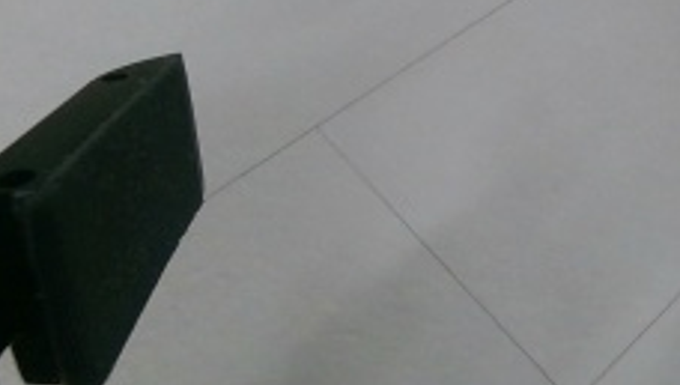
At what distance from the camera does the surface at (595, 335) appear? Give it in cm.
approximately 14.4 cm
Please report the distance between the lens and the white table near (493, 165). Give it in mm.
approximately 167 mm
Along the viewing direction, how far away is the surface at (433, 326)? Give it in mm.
approximately 148 mm
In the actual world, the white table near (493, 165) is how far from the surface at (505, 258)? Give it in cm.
approximately 2.6 cm
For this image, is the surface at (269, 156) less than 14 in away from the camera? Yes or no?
yes
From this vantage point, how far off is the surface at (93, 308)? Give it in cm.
approximately 8.2 cm
